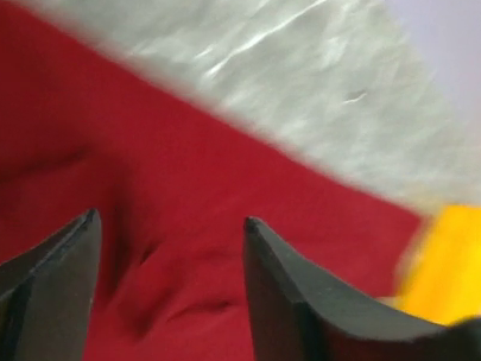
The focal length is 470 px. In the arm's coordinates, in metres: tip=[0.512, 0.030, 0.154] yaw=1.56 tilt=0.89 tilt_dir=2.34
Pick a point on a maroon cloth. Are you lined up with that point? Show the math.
Maroon cloth: pixel (37, 131)
Going straight down, the gripper lands at: (19, 147)
Error right in the picture ≈ 0.010 m
Error up in the picture ≈ 0.007 m
Picture right, in the arm's axes = (cos(yaw), sin(yaw)) = (cos(1.56), sin(1.56)) = (0.011, 1.000)
Picture up, in the arm's axes = (-sin(yaw), cos(yaw)) = (-1.000, 0.011)
Move = error right × picture right + error up × picture up = 0.010 × (0.011, 1.000) + 0.007 × (-1.000, 0.011) = (-0.007, 0.010) m
Goal = tip + move = (0.512, 0.030) + (-0.007, 0.010) = (0.505, 0.040) m
Length of the move = √((-0.007)² + 0.010²) = 0.012 m
Lined up (within 0.02 m)? 0.012 < 0.02, so yes
